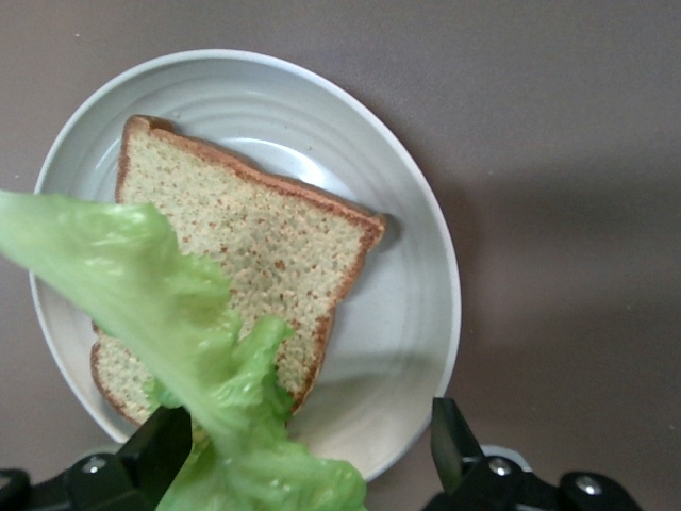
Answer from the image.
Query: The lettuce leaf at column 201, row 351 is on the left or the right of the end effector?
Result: left
